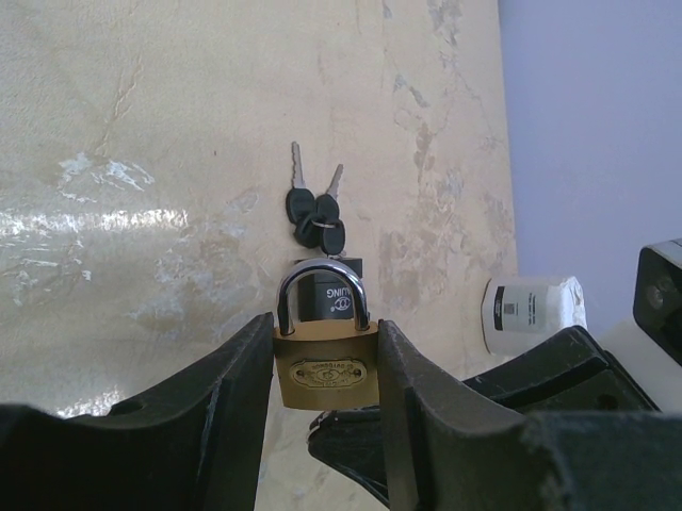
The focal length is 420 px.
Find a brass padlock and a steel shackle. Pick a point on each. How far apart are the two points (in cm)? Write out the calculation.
Brass padlock: at (325, 359), depth ≈ 14.4 cm
Steel shackle: at (321, 265), depth ≈ 14.5 cm
Gap across the image ≈ 3.3 cm
Depth gap = 14.5 - 14.4 = 0.1 cm
Total distance = sqrt(gap across the image^2 + depth gap^2) = sqrt(3.3^2 + 0.1^2) = 3.3 cm
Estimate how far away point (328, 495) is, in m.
0.336
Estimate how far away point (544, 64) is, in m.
0.690
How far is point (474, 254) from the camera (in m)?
0.568
